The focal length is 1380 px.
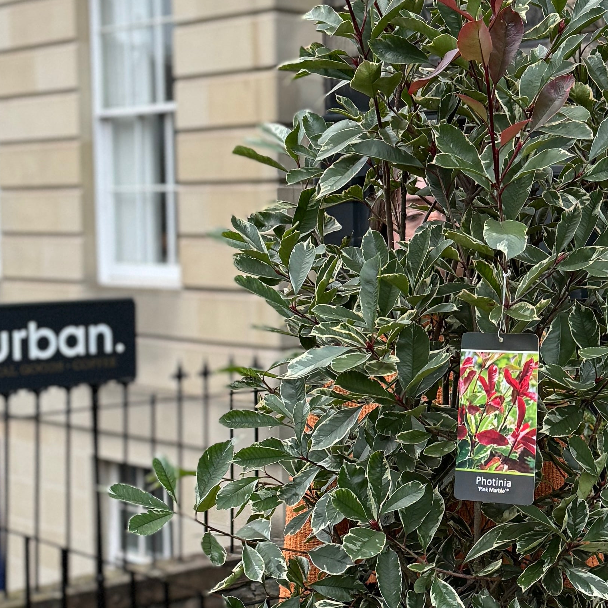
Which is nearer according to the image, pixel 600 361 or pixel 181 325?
pixel 600 361

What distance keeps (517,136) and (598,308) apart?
37cm

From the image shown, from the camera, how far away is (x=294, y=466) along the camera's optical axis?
231 centimetres

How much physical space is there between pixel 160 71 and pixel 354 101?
796cm

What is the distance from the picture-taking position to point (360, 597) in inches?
89.1

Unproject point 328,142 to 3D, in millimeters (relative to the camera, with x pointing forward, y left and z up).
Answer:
(2255, -40, 260)

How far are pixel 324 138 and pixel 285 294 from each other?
30 centimetres

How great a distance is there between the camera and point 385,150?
2.25m

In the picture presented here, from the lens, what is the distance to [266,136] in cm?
260

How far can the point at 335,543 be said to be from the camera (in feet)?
7.40

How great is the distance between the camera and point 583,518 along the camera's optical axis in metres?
2.15

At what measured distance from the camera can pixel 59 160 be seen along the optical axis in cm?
1164

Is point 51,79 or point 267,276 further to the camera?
point 51,79

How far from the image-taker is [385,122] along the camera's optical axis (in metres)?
2.29

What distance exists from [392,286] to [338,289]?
0.71ft

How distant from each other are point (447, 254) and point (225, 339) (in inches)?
307

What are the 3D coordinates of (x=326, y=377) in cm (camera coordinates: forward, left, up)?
(241, -4, -13)

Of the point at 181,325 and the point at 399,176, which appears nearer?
the point at 399,176

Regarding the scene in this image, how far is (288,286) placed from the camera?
7.88ft

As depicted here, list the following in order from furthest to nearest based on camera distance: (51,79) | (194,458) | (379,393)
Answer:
(51,79) > (194,458) > (379,393)

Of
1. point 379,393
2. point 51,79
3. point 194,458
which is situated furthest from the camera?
point 51,79

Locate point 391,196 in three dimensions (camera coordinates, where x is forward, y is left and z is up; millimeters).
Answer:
(2426, -154, 187)

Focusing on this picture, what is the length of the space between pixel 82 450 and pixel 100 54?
3227 mm
